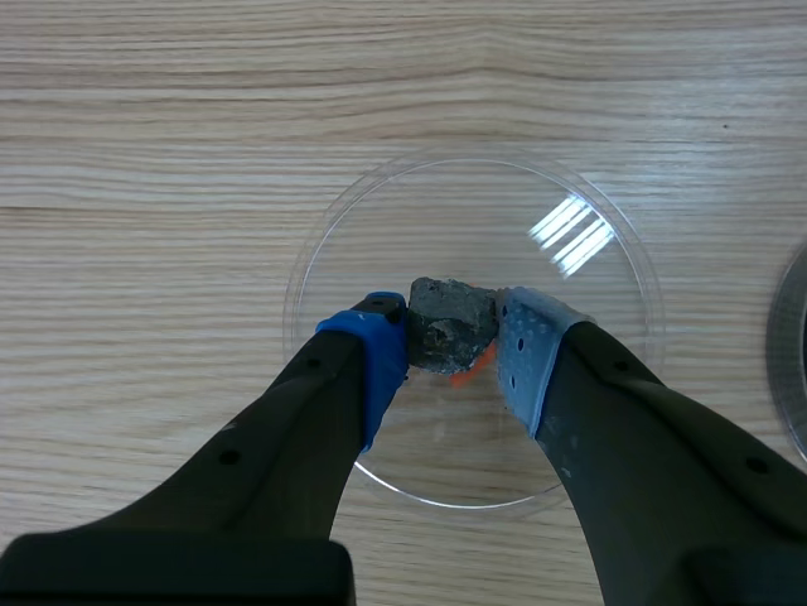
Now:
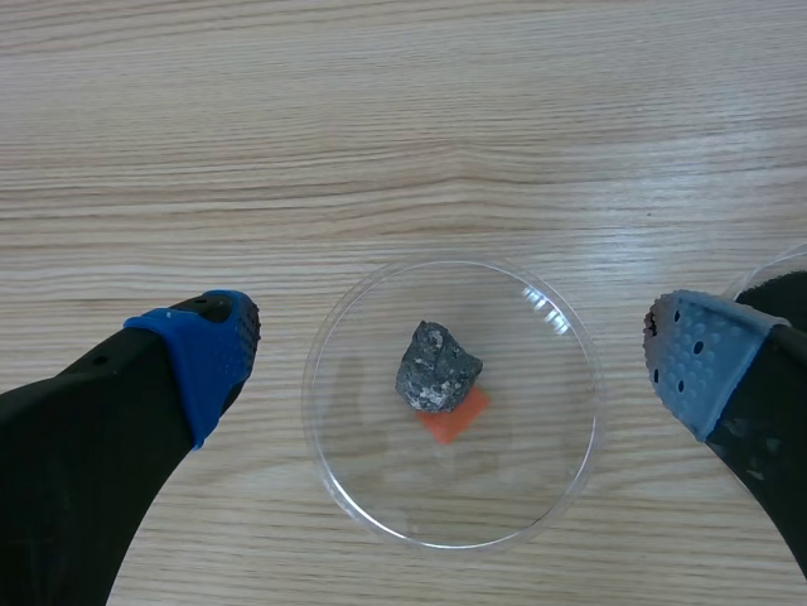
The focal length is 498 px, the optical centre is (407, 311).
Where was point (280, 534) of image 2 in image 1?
hidden
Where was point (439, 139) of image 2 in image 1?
[460, 17]
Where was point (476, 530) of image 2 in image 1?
[481, 507]
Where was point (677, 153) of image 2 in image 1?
[771, 45]
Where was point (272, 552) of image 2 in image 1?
hidden
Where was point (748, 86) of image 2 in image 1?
out of view
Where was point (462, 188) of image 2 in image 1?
[486, 83]
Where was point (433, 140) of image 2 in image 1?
[451, 18]
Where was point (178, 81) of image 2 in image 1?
out of view
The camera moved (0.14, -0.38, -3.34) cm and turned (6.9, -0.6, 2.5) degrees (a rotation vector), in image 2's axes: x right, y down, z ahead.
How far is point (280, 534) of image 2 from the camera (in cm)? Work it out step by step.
In image 1: hidden, so can't triangulate
Depth ≈ 16.1 cm
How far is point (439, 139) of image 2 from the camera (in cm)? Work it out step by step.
In image 1: (460, 17)
Lens distortion: small
Without the rotation = (460, 17) rotated by (-6.9, 0.6, -2.5) degrees = (451, 91)
Shift in y = 91 − 139 = -48 px
Pixels from centre = 91 − 311 = -220 px
Depth = (focal length × move down − pixels from centre × move ahead) / shift = (498 × (-0.38) − (-220) × (-3.34)) / (-48) = (-189.24 − 734.8) / (-48) = -924.04 / (-48) = 19.3 cm
